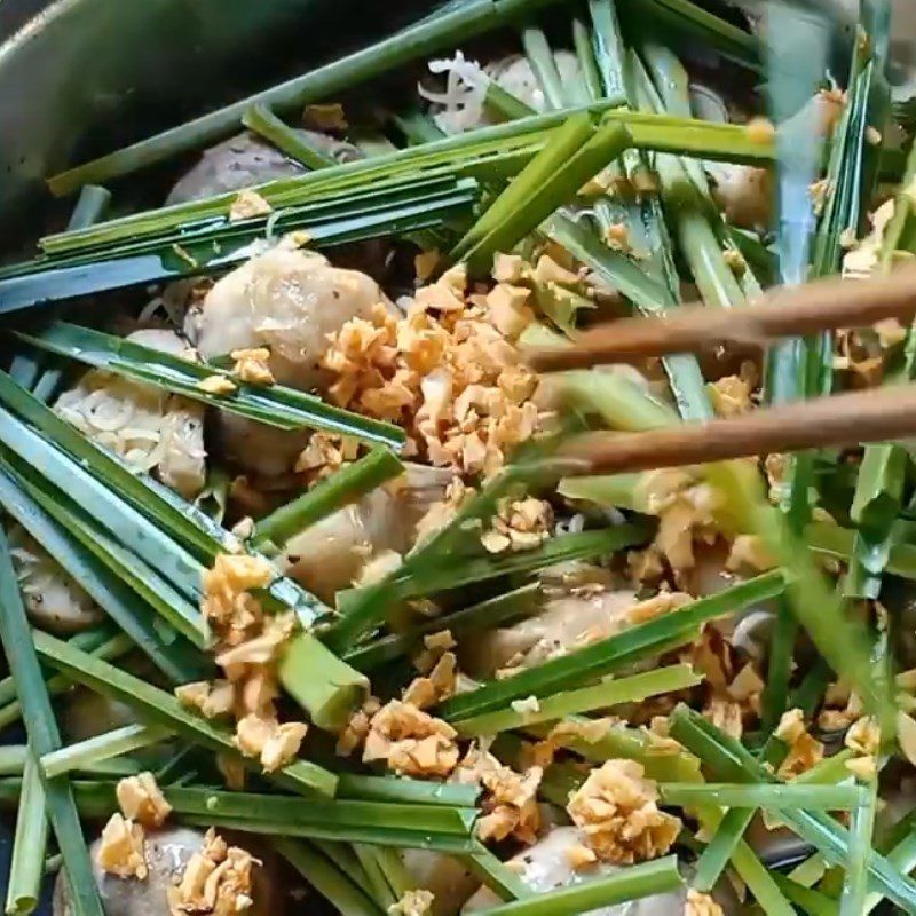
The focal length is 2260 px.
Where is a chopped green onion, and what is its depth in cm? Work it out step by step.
Pixel: (165, 709)
Edge pixels: (32, 638), (332, 794)
Span in the image = sqrt((332 - 32)^2 + (794 - 638)^2) = 338 px
Real span ≈ 5.8 cm
Depth = focal length * real span / span in the image = 2260 * 5.8 / 338 = 38.8 cm
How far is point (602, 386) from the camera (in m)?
0.40
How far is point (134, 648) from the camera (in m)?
0.40
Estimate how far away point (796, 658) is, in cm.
39.8
